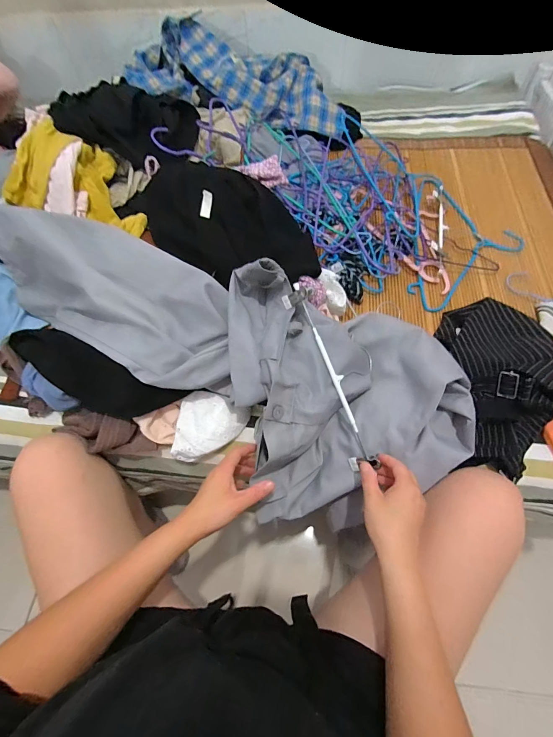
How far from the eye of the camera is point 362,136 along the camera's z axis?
0.946 meters

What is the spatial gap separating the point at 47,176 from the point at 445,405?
29.96 inches

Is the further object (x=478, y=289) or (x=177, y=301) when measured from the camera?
(x=478, y=289)

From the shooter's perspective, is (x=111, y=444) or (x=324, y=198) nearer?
(x=111, y=444)

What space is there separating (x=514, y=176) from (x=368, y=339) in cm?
72.9

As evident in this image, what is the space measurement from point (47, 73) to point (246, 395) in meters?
1.410

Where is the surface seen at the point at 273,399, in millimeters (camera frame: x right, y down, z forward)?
(-4, 42, 454)

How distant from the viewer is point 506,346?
52.2cm

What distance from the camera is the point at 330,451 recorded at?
20.62 inches

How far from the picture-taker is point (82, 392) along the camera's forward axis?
53.7 centimetres

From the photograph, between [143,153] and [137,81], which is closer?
[143,153]

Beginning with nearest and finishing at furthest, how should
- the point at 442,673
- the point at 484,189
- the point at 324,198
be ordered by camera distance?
the point at 442,673 < the point at 324,198 < the point at 484,189

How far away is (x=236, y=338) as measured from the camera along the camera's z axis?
1.597ft

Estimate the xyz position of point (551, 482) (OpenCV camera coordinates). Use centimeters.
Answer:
(43.6, 18.1, 52.8)

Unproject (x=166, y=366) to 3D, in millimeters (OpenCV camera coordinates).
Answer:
(-170, -3, 516)

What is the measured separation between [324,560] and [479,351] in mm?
616

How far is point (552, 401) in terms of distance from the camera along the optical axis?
47.7 centimetres

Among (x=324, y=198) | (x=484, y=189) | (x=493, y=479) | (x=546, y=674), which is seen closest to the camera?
(x=493, y=479)

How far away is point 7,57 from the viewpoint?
1.086 meters

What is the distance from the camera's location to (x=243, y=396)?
0.494 m

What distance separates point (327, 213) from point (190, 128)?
1.077ft

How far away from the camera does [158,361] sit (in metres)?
0.518

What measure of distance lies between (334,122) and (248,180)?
1.806 ft
